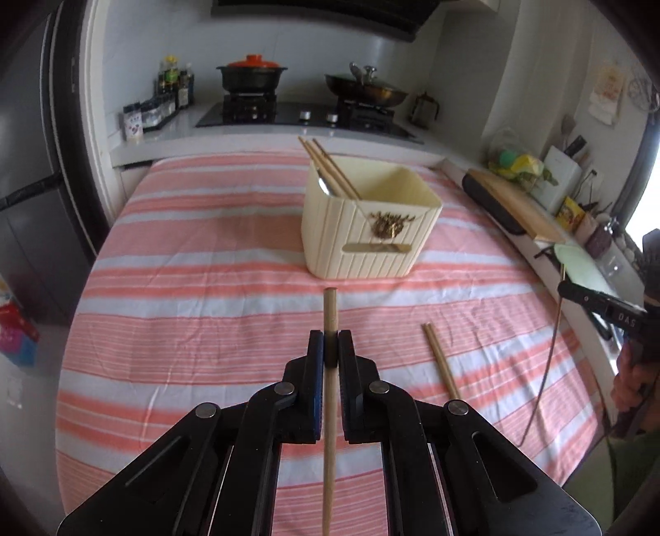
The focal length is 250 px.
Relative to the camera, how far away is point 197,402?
0.666 feet

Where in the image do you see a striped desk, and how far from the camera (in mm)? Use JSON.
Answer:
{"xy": [186, 289], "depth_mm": 287}

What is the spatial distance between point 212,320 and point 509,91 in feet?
3.94

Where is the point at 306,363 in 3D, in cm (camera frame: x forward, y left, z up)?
(8.8, 0.8, -3.3)

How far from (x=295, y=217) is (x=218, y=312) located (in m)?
0.21

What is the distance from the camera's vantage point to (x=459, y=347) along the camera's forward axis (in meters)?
0.30

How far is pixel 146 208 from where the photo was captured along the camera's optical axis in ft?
1.25

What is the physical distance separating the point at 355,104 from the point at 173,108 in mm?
677

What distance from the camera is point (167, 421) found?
0.18 m

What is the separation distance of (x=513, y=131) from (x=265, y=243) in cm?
107.1

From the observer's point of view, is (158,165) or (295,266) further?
(158,165)

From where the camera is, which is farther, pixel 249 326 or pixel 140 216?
pixel 140 216

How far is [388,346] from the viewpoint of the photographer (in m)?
0.29

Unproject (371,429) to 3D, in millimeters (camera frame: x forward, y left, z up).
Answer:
(61, -12, -44)

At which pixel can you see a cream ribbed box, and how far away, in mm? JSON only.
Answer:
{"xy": [363, 235], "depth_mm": 295}

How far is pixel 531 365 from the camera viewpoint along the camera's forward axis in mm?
289

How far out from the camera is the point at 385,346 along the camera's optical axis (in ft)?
0.94

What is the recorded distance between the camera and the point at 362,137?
67.2 cm

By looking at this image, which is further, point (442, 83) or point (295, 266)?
point (442, 83)
